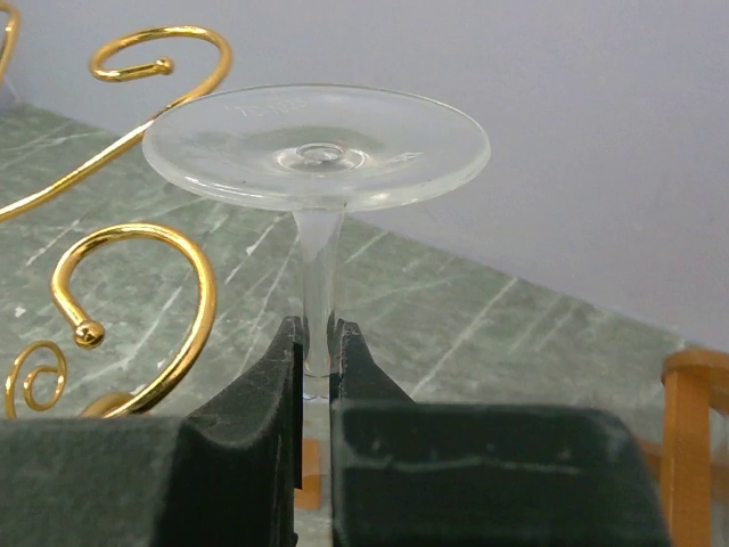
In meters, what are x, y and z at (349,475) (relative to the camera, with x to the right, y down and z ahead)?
(-0.001, 0.013, 0.031)

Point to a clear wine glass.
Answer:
(317,149)

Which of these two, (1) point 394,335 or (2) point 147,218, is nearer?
(1) point 394,335

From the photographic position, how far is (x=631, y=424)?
16.82 inches

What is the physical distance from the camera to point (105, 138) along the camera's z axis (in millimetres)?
684

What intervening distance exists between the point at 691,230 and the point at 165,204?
0.546 metres

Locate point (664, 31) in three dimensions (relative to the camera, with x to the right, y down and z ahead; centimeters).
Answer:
(18.2, -14.7, 30.2)

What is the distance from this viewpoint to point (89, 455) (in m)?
0.032

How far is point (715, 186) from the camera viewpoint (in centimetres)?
36.0

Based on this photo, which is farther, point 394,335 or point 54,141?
point 54,141

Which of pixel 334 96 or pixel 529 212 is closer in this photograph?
pixel 334 96

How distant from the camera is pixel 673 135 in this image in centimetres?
34.6

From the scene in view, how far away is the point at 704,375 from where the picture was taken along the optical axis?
27.9cm

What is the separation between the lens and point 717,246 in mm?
397

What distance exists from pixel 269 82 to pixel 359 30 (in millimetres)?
128

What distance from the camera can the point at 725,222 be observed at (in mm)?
378

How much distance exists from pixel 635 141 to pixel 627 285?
15.9 cm

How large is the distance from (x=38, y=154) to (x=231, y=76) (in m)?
0.355
